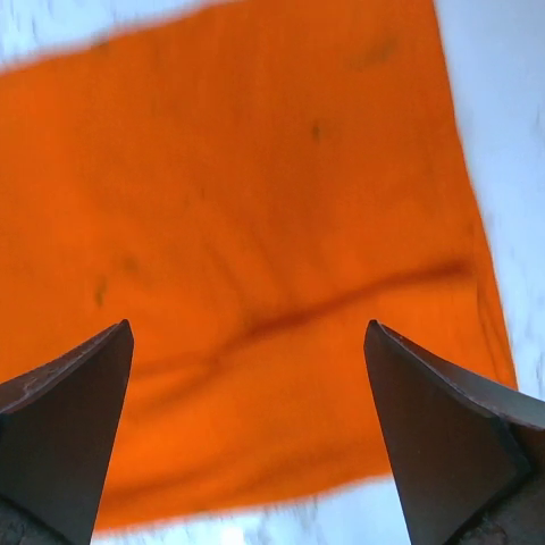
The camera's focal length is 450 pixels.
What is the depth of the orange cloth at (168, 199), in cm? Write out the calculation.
True span ≈ 30.7 cm
Opposite edges: (130, 33), (238, 505)
Apparent span = √((238 - 130)² + (505 - 33)²) = 484 px
Depth = focal length · true span / apparent span = 450 · 30.7 / 484 = 28.5 cm
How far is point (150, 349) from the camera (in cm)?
28.6
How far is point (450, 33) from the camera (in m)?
0.239
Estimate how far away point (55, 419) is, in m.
0.092
